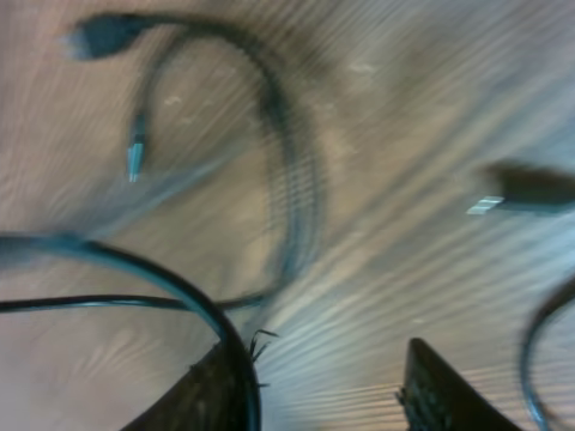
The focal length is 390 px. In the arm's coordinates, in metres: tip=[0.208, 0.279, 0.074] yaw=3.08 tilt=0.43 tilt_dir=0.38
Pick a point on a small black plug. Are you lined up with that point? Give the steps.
Small black plug: pixel (103, 34)
Where the gripper would land: (413, 188)
Gap right in the image ≈ -0.153 m
Gap up in the image ≈ 0.049 m
Image right, in the arm's axes = (cos(yaw), sin(yaw)) = (cos(3.08), sin(3.08)) = (-0.998, 0.062)
Image up, in the arm's axes = (-sin(yaw), cos(yaw)) = (-0.062, -0.998)
Move = gap right * image right + gap up * image up = -0.153 * (-0.998, 0.062) + 0.049 * (-0.062, -0.998) = (0.150, -0.058) m
New position = tip + move = (0.208, 0.279) + (0.150, -0.058) = (0.358, 0.221) m
Length of the move = sqrt(0.150^2 + (-0.058)^2) = 0.161 m
Lined up (within 0.02 m)? 0.161 >= 0.02, so no
